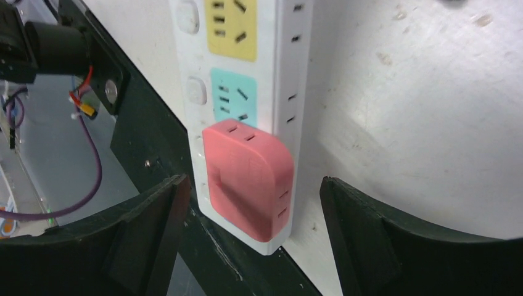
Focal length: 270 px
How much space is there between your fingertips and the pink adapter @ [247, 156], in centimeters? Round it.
2 cm
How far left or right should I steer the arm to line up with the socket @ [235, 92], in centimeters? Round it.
1 cm left
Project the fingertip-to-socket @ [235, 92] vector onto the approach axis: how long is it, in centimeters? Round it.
3 cm
